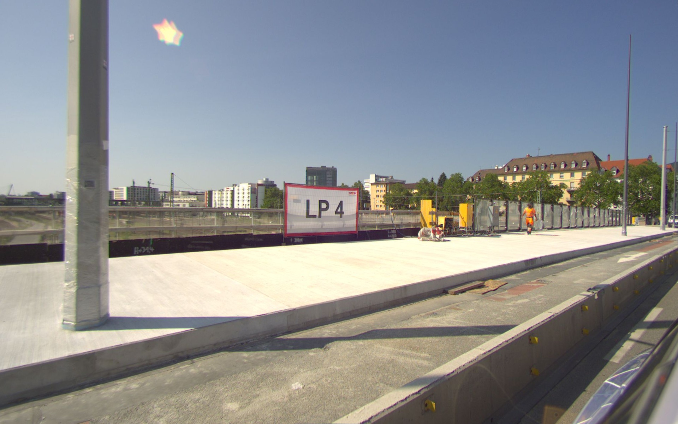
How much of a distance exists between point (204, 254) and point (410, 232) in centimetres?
1015

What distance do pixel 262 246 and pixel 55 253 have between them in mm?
4798

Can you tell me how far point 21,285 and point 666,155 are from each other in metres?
46.4

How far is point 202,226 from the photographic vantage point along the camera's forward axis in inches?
396

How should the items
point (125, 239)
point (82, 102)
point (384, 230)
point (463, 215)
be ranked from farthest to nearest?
point (463, 215) > point (384, 230) > point (125, 239) > point (82, 102)

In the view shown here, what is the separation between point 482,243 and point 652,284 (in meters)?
6.25

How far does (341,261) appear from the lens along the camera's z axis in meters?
8.23

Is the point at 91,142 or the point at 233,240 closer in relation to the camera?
the point at 91,142

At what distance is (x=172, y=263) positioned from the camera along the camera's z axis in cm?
740

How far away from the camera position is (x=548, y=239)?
51.8 feet

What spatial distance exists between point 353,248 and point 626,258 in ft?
28.7

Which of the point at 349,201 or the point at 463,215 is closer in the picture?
the point at 349,201

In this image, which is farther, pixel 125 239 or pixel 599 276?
pixel 125 239

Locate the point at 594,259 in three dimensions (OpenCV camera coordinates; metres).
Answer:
(8.51, 1.64, 11.45)

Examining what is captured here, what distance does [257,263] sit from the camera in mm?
7596

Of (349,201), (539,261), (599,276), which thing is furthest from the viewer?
(349,201)

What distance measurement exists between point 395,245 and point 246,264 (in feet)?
18.7

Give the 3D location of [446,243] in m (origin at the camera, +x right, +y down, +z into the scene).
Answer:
(4.03, 1.22, 12.57)

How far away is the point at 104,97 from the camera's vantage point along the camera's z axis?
3.91 meters

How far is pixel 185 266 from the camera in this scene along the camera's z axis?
7139 millimetres

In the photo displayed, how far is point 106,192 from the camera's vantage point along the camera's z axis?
154 inches

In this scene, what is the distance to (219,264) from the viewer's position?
7.36 metres

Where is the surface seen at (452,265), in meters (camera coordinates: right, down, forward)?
(2.78, 1.30, 8.23)
